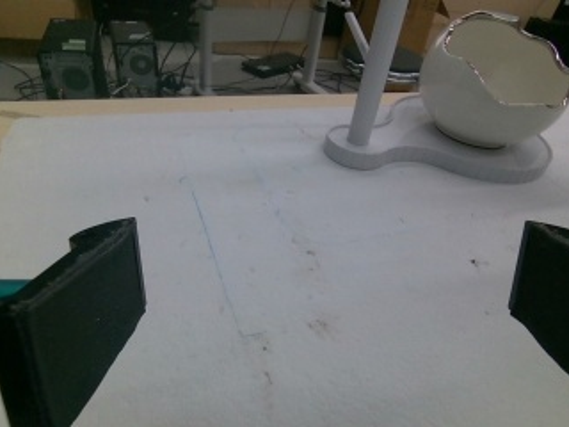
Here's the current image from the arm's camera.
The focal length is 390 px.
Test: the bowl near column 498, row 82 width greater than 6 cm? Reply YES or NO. YES
